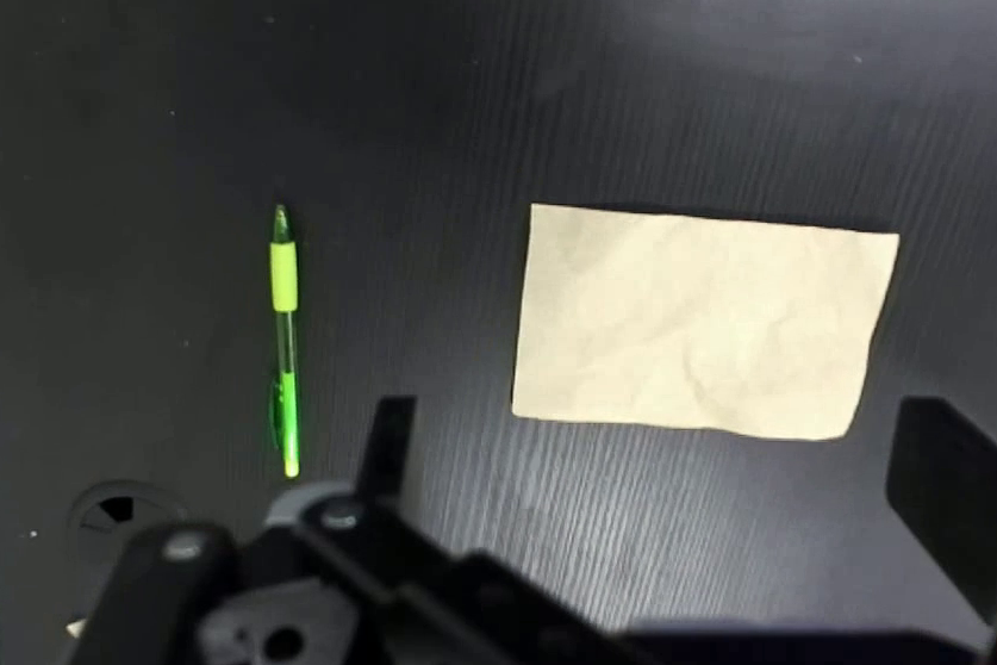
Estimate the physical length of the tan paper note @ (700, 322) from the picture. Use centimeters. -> Around 16.9cm
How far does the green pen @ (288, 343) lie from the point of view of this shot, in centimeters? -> Around 42.3cm
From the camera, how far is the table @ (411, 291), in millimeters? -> Around 414mm
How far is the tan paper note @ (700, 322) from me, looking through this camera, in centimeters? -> Around 41.8cm
